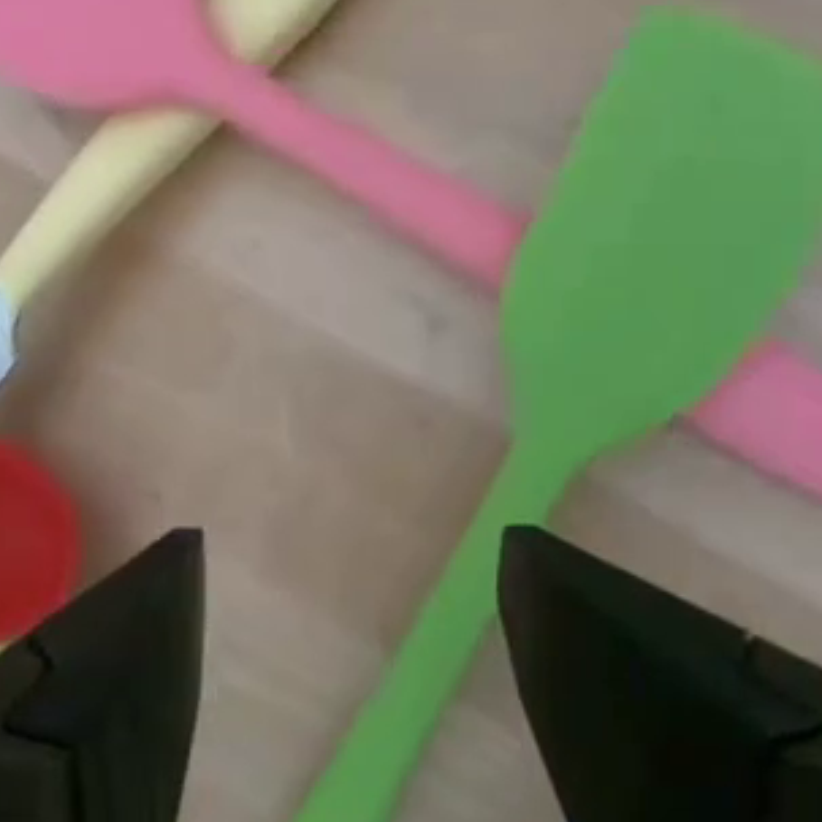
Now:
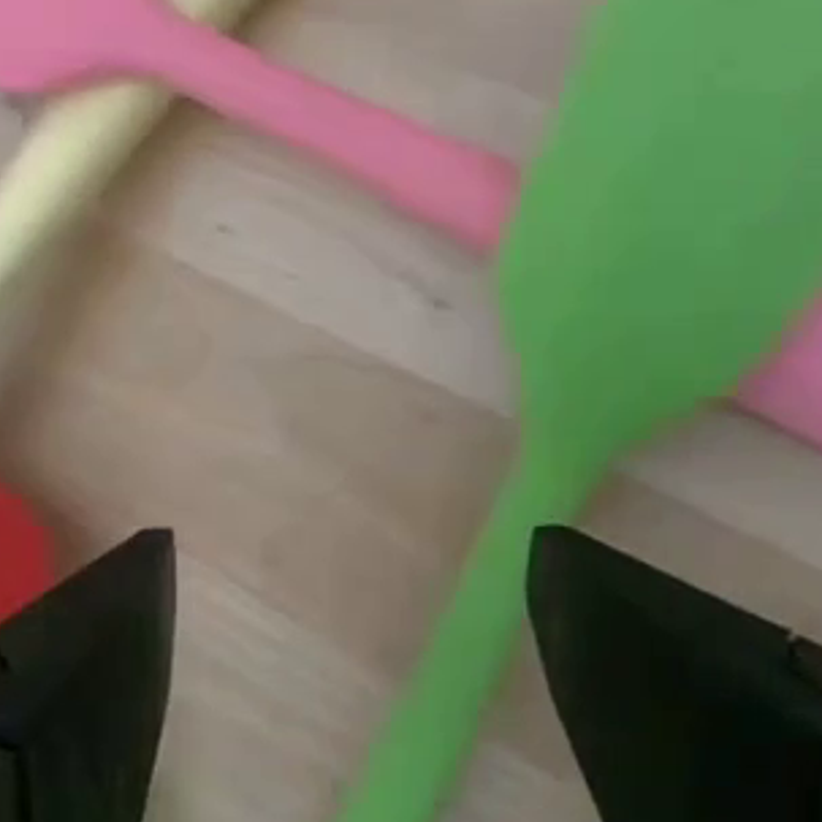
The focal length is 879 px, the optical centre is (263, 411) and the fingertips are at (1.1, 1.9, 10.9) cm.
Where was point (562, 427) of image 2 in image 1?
[544, 435]
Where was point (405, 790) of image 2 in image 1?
[391, 747]
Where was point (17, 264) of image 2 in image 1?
[63, 261]
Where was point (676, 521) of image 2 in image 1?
[635, 520]
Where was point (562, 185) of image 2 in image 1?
[563, 234]
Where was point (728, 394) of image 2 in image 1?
[681, 418]
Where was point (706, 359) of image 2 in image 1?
[671, 385]
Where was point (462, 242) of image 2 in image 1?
[470, 278]
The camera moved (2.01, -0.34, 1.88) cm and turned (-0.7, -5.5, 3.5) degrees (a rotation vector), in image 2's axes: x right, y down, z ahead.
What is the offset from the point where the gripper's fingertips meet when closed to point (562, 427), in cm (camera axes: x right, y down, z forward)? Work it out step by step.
Same point in image 1: (544, 435)
Lens distortion: small
Without the rotation = (544, 435) rotated by (0.7, 5.5, -3.5) degrees = (641, 404)
Disparity in x = 641 − 562 = 79 px
Pixels from centre = 641 − 263 = 378 px
Depth = (focal length × move right − pixels from centre × move ahead) ÷ disparity = (879 × 2.01 − 378 × 1.88) ÷ 79 = (1766.79 − 710.64) ÷ 79 = 1056.15 ÷ 79 = 13.4 cm
Right of the camera = (x − centre x) × depth ÷ focal length = (562 − 263) × 13.4 ÷ 879 = 4.6 cm
Down from the camera = (y − centre y) × depth ÷ focal length = (427 − 411) × 13.4 ÷ 879 = 0.2 cm
From the fingertips = (right, down, depth) − fingertips = (4.6, 0.2, 13.4) − (1.1, 1.9, 10.9) = (3.5, -1.7, 2.5) cm
Between the fingers? no
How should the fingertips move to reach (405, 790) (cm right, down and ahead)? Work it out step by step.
Same point in image 1: (391, 747)
Lens distortion: small
Without the rotation = (391, 747) rotated by (0.7, 5.5, -3.5) degrees = (498, 730)
Disparity in x = 498 − 405 = 93 px
Pixels from centre = 498 − 263 = 235 px
Depth = (focal length × move right − pixels from centre × move ahead) ÷ disparity = (879 × 2.01 − 235 × 1.88) ÷ 93 = (1766.79 − 441.8) ÷ 93 = 1324.99 ÷ 93 = 14.2 cm
Right of the camera = (x − centre x) × depth ÷ focal length = (405 − 263) × 14.2 ÷ 879 = 2.3 cm
Down from the camera = (y − centre y) × depth ÷ focal length = (790 − 411) × 14.2 ÷ 879 = 6.1 cm
From the fingertips = (right, down, depth) − fingertips = (2.3, 6.1, 14.2) − (1.1, 1.9, 10.9) = (1.2, 4.2, 3.3) cm
Between the fingers? no
